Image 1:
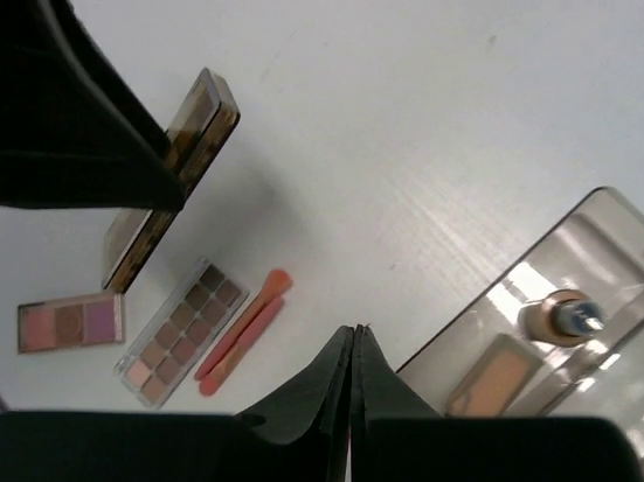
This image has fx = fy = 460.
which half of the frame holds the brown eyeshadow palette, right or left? left
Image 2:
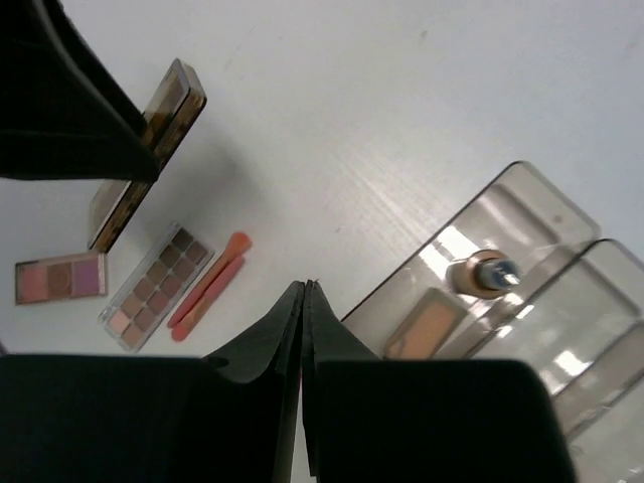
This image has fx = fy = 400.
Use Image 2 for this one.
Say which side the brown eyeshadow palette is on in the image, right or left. left
